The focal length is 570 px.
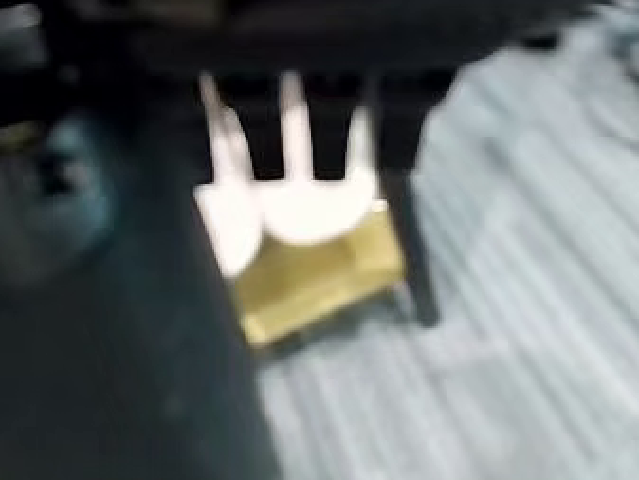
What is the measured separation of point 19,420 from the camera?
0.072m

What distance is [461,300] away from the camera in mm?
641

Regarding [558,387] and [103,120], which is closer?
[103,120]

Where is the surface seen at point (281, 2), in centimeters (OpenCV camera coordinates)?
(-0.4, -2.4, 5.5)

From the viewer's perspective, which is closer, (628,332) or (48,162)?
(48,162)

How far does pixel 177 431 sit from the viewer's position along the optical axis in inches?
3.24

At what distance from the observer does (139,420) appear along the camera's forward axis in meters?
0.078

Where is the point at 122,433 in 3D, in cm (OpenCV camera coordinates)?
(-2.6, 2.5, 7.8)

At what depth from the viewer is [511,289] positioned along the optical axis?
0.631m

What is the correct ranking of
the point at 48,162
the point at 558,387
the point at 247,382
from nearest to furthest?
the point at 48,162
the point at 247,382
the point at 558,387

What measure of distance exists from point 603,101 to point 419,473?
49.4cm

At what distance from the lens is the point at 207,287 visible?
80 millimetres

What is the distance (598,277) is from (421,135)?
561 mm

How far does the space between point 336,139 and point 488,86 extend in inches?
28.20

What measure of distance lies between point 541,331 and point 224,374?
1.886ft

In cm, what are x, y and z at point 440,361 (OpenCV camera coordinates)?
(12.9, 12.7, 61.9)

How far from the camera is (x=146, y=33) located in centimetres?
6.0

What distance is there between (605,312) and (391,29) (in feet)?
2.003

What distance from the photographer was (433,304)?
0.606m

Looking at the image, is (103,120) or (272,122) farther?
(272,122)

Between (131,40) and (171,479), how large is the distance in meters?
0.061

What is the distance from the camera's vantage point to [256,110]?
0.101m

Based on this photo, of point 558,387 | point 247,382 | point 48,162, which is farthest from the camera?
point 558,387
